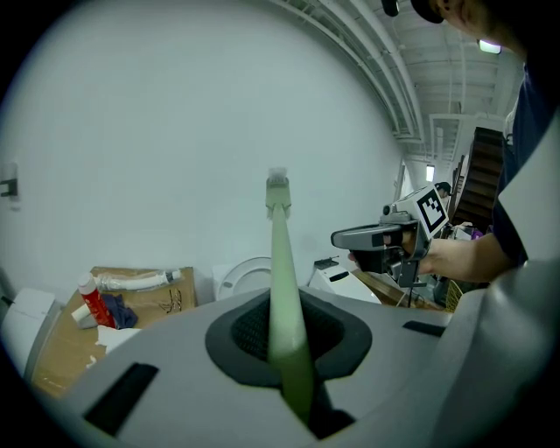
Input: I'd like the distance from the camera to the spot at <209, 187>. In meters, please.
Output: It's 0.560 m away.
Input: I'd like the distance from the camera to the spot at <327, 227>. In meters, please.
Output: It's 1.104 m away.
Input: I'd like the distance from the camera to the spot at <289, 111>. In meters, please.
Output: It's 0.638 m away.
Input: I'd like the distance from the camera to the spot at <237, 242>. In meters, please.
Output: It's 0.710 m away.
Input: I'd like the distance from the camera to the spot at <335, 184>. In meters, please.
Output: It's 1.010 m away.
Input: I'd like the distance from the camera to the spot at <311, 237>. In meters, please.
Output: It's 1.021 m away.
